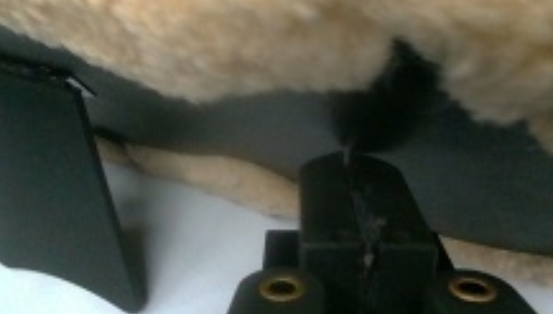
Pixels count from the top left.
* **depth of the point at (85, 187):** 13.1 centimeters.
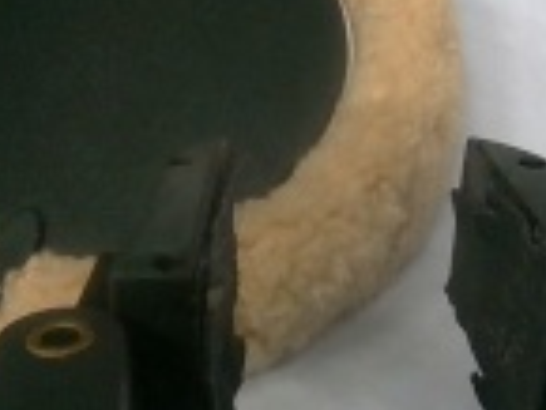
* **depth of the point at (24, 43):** 17.1 centimeters.
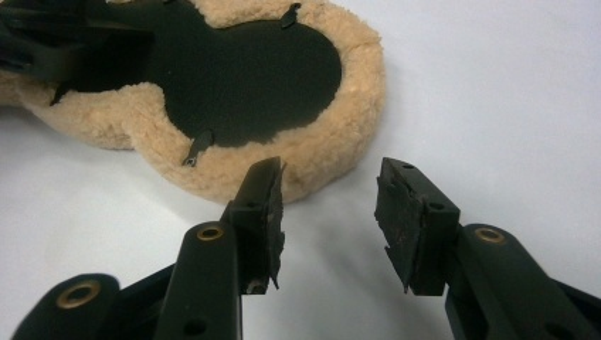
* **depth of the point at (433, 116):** 16.1 centimeters.
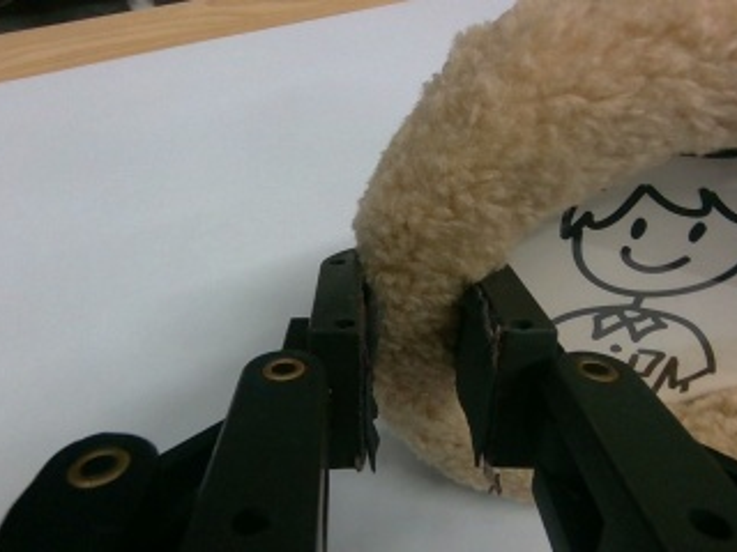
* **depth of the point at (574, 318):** 12.4 centimeters.
